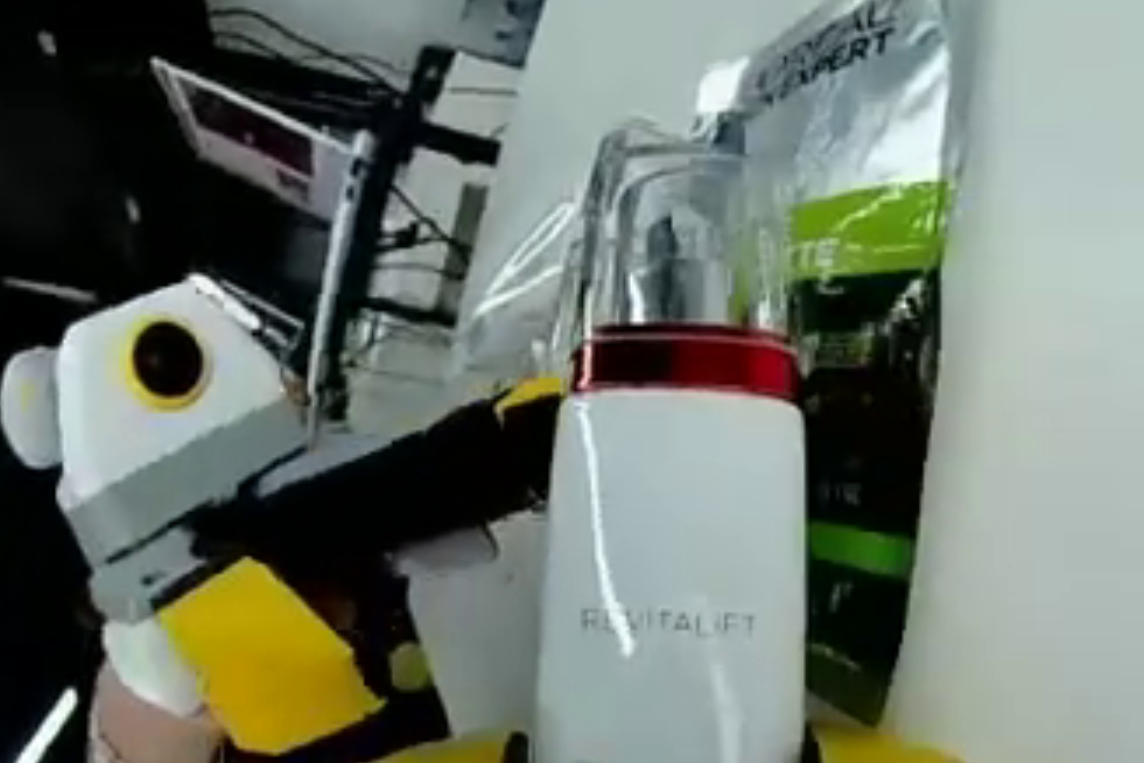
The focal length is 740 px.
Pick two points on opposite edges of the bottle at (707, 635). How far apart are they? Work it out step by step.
Physical size ≈ 3.5 cm
Endpoints: (542, 633), (804, 637)
Apparent size = √((804 - 542)² + (637 - 633)²) = 262 px
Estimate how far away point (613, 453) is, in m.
0.098
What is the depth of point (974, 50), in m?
0.133
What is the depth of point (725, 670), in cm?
9.1
